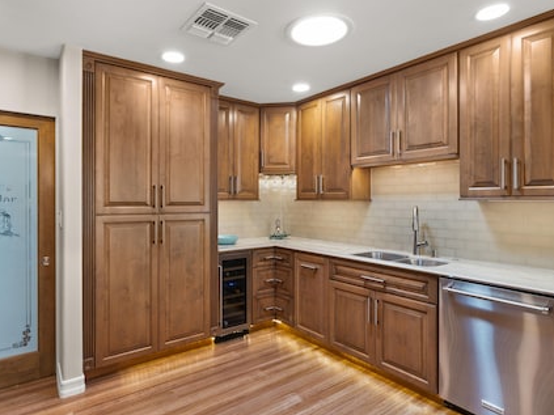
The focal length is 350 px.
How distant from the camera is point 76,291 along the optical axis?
2498 mm

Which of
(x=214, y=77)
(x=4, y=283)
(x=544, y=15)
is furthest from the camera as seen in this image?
(x=214, y=77)

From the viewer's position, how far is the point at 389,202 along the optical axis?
3453 millimetres

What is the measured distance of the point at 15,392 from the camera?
2486 mm

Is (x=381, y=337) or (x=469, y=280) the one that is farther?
(x=381, y=337)

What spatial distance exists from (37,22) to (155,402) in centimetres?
262

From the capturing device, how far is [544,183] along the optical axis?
7.21 feet

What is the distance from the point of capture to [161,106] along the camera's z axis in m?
2.89

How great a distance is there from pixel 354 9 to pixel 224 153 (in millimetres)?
2078

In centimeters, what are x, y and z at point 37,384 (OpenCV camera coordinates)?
(-183, 134, 260)

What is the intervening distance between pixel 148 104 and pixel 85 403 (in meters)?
2.26

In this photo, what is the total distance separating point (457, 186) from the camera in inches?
116

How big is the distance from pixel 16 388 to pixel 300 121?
3510mm

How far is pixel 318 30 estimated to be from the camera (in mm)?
2276

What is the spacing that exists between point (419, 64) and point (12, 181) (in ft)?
10.7

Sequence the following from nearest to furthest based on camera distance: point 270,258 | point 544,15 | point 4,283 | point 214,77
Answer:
1. point 544,15
2. point 4,283
3. point 214,77
4. point 270,258

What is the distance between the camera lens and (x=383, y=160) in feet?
10.2

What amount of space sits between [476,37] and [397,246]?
1.82m

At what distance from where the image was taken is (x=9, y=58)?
2.47 meters

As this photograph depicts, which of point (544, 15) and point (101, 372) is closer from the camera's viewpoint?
point (544, 15)

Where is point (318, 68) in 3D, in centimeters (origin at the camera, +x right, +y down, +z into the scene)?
(35, -119, 298)

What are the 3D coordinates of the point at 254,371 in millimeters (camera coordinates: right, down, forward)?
(-191, 1339, 2897)

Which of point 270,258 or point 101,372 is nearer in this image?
point 101,372
